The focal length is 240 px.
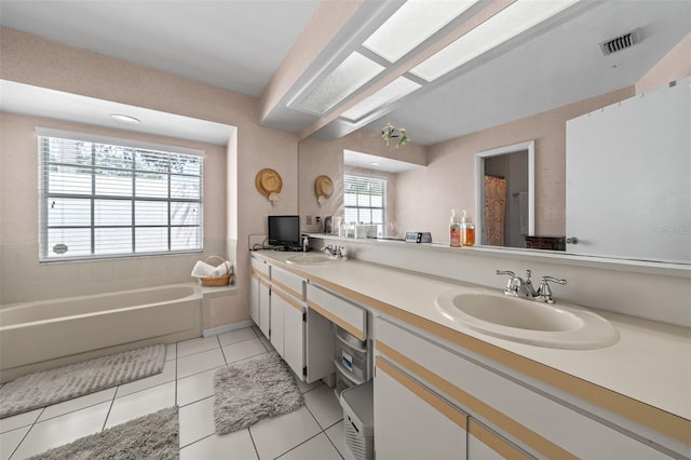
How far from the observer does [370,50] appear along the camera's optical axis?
1.52 metres

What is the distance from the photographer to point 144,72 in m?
2.26

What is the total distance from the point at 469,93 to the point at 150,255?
3.68m

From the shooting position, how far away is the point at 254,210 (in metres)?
2.82

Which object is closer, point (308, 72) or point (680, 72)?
point (680, 72)

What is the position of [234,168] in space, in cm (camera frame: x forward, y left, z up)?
(278, 130, 72)

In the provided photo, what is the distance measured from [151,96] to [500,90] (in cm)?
292

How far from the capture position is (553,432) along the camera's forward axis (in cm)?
51

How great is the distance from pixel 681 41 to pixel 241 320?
3478mm

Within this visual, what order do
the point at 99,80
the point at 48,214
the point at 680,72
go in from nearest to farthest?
the point at 680,72 < the point at 99,80 < the point at 48,214

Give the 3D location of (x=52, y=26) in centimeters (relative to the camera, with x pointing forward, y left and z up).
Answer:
(179, 221, 153)

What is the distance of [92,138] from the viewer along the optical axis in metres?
2.62

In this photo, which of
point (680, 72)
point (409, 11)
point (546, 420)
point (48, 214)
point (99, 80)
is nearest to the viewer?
point (546, 420)

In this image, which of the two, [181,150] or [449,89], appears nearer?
[449,89]

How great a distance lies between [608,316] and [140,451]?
221 centimetres

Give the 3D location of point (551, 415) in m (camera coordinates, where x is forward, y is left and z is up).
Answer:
(0.51, -0.45, -0.40)

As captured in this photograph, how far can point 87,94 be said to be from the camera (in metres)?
2.04

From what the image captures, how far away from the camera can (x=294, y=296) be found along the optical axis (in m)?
1.72

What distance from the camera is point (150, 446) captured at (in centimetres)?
130

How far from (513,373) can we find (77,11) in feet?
10.5

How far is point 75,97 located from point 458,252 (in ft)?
10.8

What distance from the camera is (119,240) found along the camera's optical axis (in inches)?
111

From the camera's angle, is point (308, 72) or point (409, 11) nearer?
point (409, 11)
